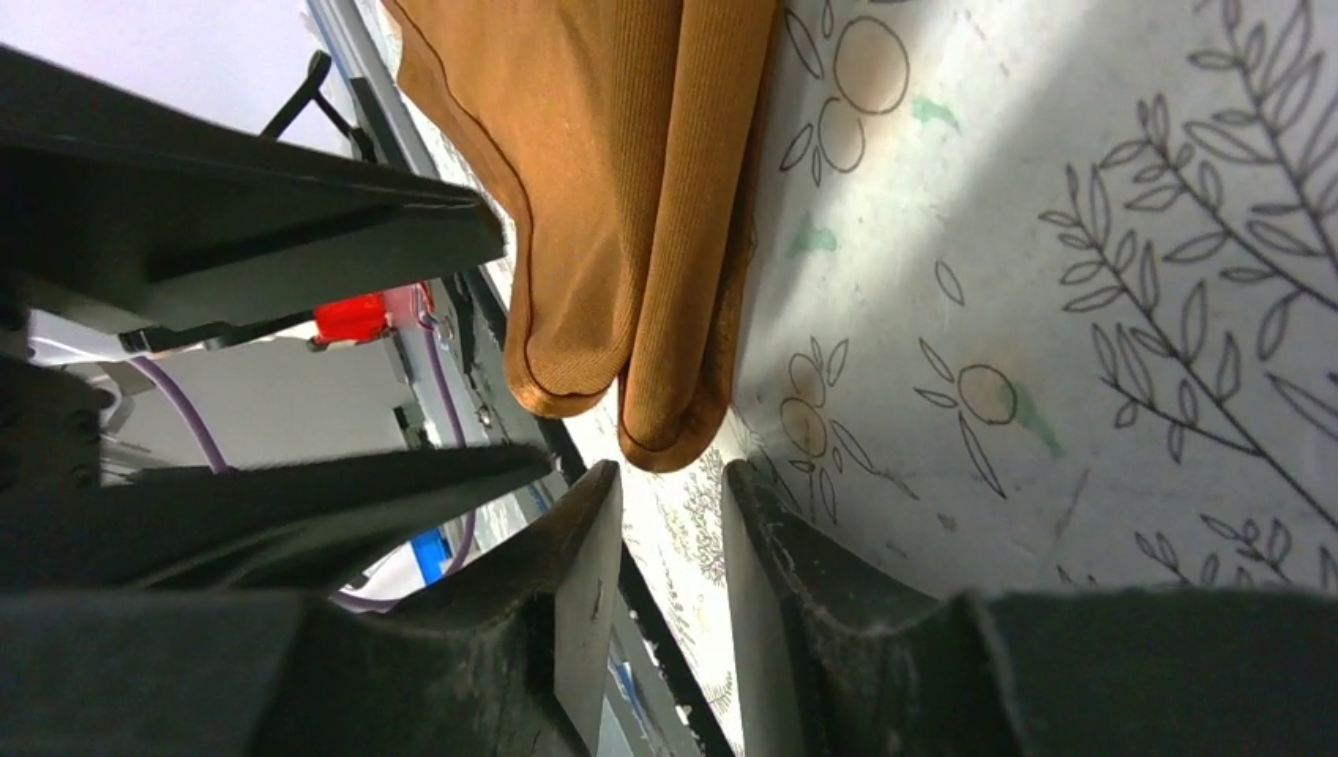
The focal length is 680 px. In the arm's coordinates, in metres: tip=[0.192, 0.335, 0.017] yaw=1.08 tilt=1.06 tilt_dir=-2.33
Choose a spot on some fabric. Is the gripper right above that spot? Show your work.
Fabric: at (647, 182)
Where the gripper would land: (671, 470)
Error right in the image ≈ -0.005 m
Error up in the image ≈ 0.063 m
Image right, in the arm's axes = (cos(yaw), sin(yaw)) = (cos(1.08), sin(1.08)) = (0.471, 0.882)
Image up, in the arm's axes = (-sin(yaw), cos(yaw)) = (-0.882, 0.471)
Move = error right × image right + error up × image up = -0.005 × (0.471, 0.882) + 0.063 × (-0.882, 0.471) = (-0.058, 0.025) m
Goal = tip + move = (0.192, 0.335) + (-0.058, 0.025) = (0.134, 0.360) m
Distance to move = √((-0.058)² + 0.025²) = 0.063 m
Lined up (within 0.02 m)? 0.063 ≥ 0.02, so no
